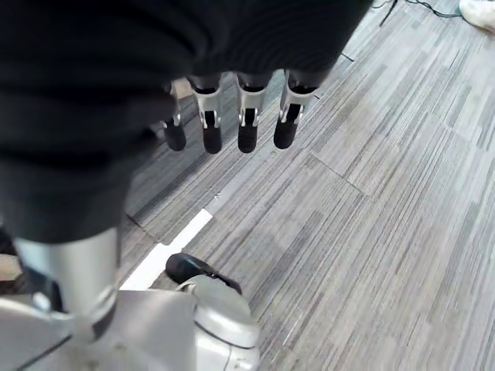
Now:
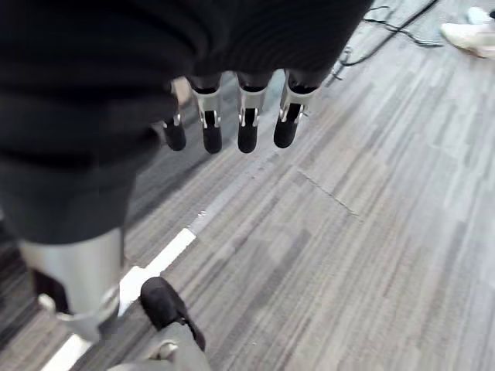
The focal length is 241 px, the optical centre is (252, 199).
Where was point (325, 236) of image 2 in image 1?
[337, 215]
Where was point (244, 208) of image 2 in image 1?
[257, 190]
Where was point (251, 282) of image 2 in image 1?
[266, 259]
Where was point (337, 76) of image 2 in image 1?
on the gripper
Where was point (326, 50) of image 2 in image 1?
on the gripper
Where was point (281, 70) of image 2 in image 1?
on the gripper
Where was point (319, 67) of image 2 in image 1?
on the gripper
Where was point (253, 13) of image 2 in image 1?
on the gripper
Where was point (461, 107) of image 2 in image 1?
on the gripper
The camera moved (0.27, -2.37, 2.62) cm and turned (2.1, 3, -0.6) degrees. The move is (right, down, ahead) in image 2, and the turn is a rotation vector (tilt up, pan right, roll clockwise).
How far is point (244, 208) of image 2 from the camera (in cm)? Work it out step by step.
Match in image 1: (257, 190)
Lens distortion: small
Without the rotation = (257, 190) rotated by (-2.1, -3, 0.6) degrees = (244, 199)
Parallax in y = 199 − 208 = -9 px, too small to triangulate
Depth ≈ 65.7 cm
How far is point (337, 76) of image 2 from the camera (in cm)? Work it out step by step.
Match in image 1: it moves with the camera, so can't triangulate
Depth ≈ 5.9 cm
